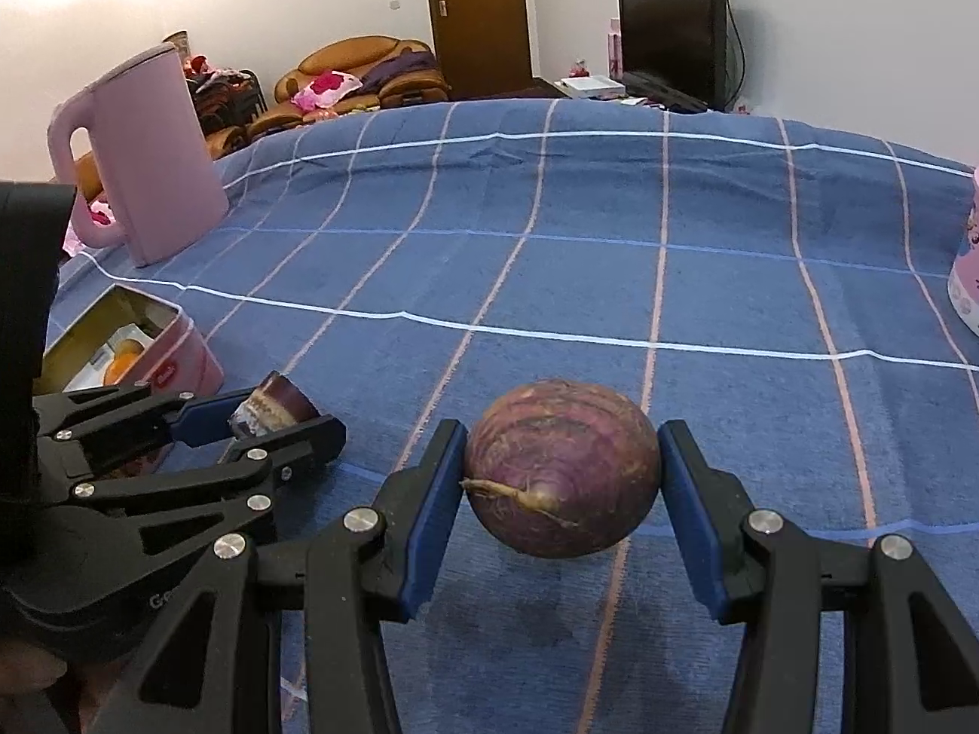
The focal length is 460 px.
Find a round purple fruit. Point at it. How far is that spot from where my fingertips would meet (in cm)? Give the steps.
Where the fingertips would meet: at (563, 438), depth ≈ 12.9 cm
Round purple fruit: at (561, 478), depth ≈ 9.2 cm
Ahead = object depth - fingertip depth = 9.2 - 12.9 = -3.7 cm
Right of the fingertips ≈ -0.1 cm
Down from the fingertips ≈ -0.2 cm
Total distance = √(ahead² + right² + down²) = √((-3.7)² + (-0.1)² + (-0.2)²) = 3.7 cm
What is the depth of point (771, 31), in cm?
116.2
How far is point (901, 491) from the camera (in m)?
0.128
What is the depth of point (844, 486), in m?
0.139
